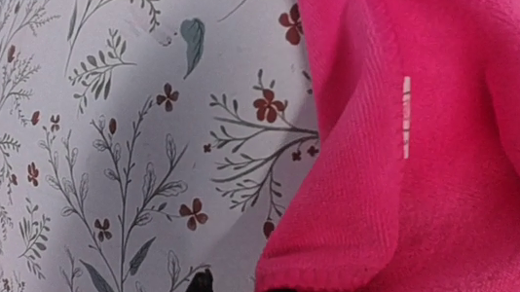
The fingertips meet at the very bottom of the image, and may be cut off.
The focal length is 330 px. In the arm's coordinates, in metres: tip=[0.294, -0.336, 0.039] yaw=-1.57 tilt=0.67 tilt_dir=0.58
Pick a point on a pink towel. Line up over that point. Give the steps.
Pink towel: at (419, 255)
Spot straight below the gripper: (275, 254)
Offset right in the image ≈ 0.055 m
Offset up in the image ≈ 0.005 m
Image right, in the arm's axes = (cos(yaw), sin(yaw)) = (cos(-1.57), sin(-1.57)) = (0.001, -1.000)
Image up, in the arm's axes = (-sin(yaw), cos(yaw)) = (1.000, 0.001)
Move = offset right × image right + offset up × image up = 0.055 × (0.001, -1.000) + 0.005 × (1.000, 0.001) = (0.005, -0.055) m
Goal = tip + move = (0.294, -0.336) + (0.005, -0.055) = (0.299, -0.391) m
Distance to move = √(0.005² + (-0.055)²) = 0.055 m
Lined up before the move (within 0.02 m)? 0.055 ≥ 0.02, so no
